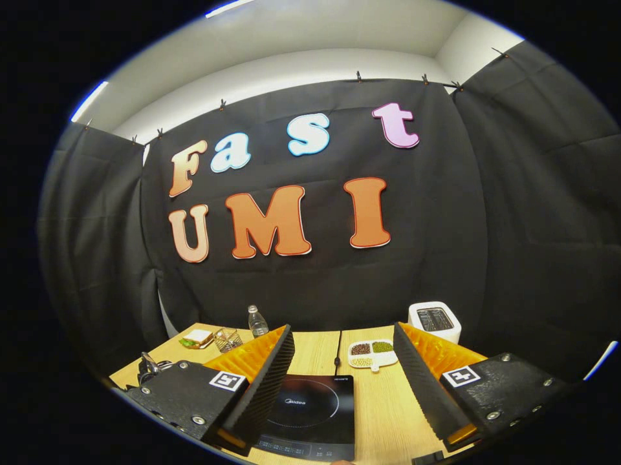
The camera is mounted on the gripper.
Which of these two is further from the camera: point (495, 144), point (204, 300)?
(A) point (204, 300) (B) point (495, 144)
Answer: (A)
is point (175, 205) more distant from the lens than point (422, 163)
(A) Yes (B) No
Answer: (A)
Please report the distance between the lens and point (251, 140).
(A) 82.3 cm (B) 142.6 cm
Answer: (A)
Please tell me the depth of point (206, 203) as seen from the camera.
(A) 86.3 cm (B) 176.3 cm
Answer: (A)
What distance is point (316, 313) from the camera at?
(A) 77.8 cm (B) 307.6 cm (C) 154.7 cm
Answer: (A)
